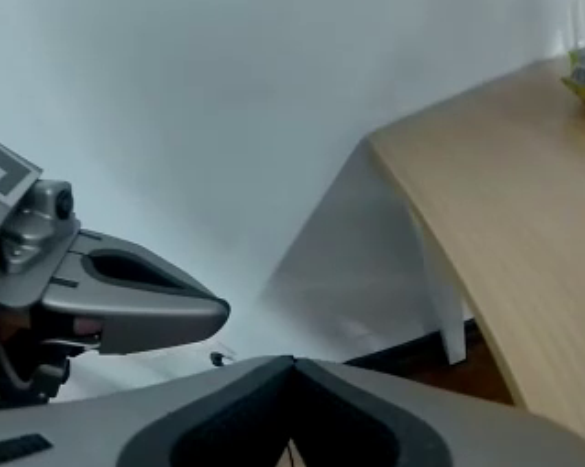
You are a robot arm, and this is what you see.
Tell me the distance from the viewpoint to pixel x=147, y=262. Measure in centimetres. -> 17.8 centimetres
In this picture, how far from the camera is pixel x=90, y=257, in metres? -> 0.148 metres
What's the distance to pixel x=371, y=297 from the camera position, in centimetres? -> 58.8 centimetres
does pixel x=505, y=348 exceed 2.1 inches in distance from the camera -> Yes
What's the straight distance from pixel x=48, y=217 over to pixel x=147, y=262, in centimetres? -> 7.0 centimetres
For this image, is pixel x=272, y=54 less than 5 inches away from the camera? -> No
